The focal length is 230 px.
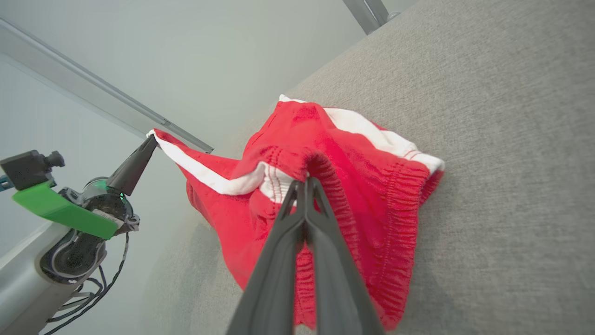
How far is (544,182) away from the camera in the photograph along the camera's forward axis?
0.344 ft

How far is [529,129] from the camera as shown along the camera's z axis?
0.391ft

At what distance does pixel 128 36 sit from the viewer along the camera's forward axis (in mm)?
769

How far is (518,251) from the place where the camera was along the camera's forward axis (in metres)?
0.101

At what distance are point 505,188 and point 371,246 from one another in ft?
0.243

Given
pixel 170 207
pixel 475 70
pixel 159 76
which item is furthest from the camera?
pixel 170 207

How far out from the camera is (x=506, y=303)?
0.314 ft

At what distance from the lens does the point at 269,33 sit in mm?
670

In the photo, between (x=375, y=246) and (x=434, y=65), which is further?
(x=434, y=65)

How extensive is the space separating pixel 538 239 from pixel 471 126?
0.072 metres

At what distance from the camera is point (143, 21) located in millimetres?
714

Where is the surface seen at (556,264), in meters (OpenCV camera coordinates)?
(0.107, 0.040, 0.090)

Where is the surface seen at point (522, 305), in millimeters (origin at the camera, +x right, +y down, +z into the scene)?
(94, 58, 92)

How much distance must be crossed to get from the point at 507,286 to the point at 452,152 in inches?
3.01

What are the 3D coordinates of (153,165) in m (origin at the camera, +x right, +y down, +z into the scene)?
(-0.682, -0.005, 1.066)

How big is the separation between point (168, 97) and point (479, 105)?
112.3cm

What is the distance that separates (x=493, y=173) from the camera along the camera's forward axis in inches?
4.79

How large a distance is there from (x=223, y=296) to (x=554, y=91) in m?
0.312

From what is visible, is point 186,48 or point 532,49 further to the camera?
point 186,48

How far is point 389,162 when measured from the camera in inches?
5.78

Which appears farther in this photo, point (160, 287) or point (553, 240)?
point (160, 287)

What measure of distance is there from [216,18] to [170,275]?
0.683 meters

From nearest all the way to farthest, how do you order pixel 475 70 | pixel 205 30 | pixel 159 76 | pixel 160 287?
pixel 475 70 → pixel 160 287 → pixel 205 30 → pixel 159 76
